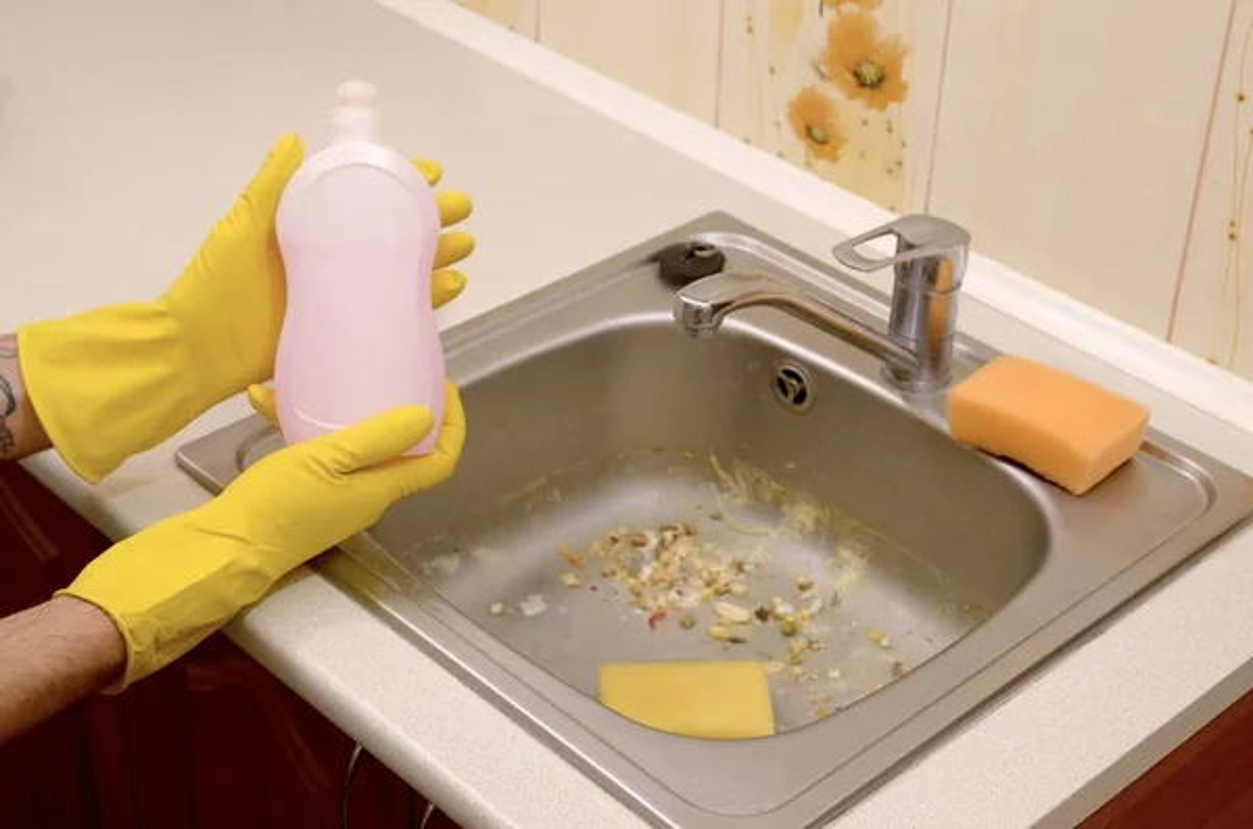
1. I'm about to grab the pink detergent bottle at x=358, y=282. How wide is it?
roughly 8.4 cm
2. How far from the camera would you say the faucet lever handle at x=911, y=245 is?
About 164.0 cm.
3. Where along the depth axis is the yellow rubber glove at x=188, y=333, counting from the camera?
I'd estimate 161.1 cm.
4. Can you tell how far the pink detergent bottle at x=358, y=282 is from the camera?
The depth is 152.1 cm.
